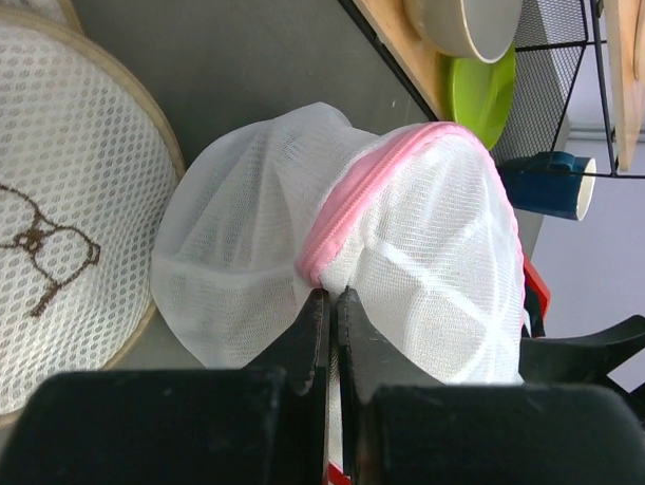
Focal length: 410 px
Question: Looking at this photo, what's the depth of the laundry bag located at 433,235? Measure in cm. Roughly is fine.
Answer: about 14 cm

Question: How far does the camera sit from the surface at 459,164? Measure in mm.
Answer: about 149 mm

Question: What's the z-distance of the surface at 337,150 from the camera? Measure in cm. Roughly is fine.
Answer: about 14 cm

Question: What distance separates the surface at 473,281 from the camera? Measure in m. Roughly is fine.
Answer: about 0.15 m

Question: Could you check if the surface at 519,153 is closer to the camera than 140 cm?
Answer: yes

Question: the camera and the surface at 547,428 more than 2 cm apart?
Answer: yes

